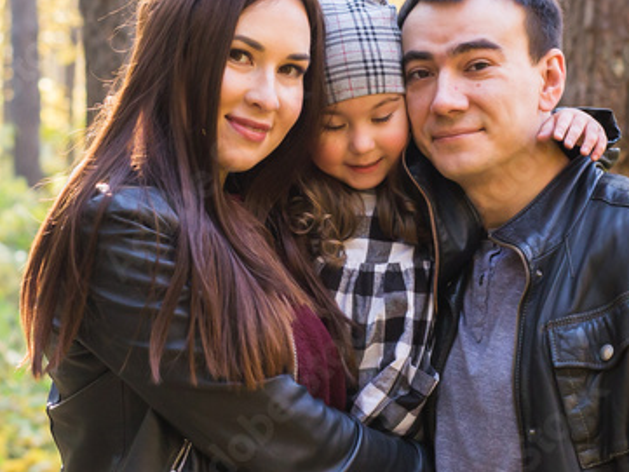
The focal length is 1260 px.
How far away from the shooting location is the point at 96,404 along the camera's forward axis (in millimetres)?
2350

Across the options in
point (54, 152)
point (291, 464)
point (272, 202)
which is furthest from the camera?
point (54, 152)

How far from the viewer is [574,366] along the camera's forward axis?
2.20 m

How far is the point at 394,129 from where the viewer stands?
2.56 m

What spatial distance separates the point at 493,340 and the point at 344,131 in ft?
1.73

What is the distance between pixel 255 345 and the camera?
86.7 inches

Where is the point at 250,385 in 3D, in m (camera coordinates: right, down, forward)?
(-0.11, 0.26, 2.19)

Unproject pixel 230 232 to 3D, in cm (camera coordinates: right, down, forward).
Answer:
(-16, -1, 239)

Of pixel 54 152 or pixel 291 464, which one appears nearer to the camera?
pixel 291 464

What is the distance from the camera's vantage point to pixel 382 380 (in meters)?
2.43

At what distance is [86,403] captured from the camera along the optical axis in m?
2.36

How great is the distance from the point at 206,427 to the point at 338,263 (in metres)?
0.50

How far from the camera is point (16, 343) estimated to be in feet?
32.2

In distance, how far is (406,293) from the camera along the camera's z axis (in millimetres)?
2495

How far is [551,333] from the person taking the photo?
7.35 ft

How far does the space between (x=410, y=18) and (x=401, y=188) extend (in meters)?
0.36

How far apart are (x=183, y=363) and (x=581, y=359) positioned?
0.69 meters

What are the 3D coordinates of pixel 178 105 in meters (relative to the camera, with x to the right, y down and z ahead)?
(-0.26, -0.25, 2.42)

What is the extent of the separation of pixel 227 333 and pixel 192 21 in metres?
0.63

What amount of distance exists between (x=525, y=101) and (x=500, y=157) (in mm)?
118

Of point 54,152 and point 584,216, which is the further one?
point 54,152

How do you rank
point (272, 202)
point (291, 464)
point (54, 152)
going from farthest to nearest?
point (54, 152) > point (272, 202) > point (291, 464)
